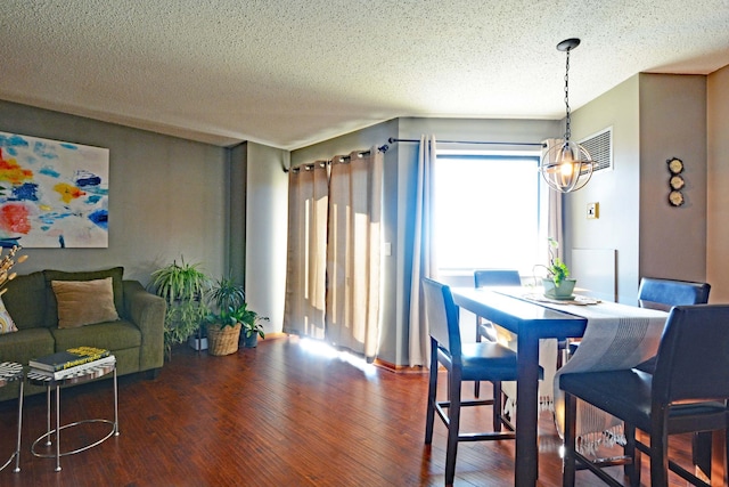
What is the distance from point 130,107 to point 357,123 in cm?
204

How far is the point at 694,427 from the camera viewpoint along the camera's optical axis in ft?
4.74

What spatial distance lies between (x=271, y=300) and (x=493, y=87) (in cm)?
334

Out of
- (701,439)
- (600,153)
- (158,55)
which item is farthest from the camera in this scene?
(600,153)

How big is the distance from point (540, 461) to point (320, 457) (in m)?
1.19

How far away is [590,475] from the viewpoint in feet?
6.75

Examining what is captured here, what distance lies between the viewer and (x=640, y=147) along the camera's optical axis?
2863 mm

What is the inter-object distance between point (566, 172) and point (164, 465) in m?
2.75

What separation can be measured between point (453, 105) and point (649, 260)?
192 cm

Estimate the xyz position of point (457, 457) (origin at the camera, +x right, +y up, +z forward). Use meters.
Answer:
(0.51, -1.18, 2.22)

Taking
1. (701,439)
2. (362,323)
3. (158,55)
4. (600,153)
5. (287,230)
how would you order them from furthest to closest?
(287,230) → (362,323) → (600,153) → (158,55) → (701,439)

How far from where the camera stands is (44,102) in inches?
133

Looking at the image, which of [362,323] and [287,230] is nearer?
[362,323]

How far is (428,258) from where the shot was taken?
3.63 meters

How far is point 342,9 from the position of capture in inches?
82.2

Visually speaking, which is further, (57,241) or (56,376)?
(57,241)

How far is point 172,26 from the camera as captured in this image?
225 centimetres

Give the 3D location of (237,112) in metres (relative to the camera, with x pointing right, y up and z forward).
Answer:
(-1.15, 1.19, 3.65)

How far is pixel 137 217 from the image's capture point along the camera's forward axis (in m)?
4.11

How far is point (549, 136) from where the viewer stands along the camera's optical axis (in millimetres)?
3816

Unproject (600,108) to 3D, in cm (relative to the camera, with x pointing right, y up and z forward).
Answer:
(192, 109, 327)

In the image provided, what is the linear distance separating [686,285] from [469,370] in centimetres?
128

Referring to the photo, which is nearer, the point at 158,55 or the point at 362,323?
the point at 158,55
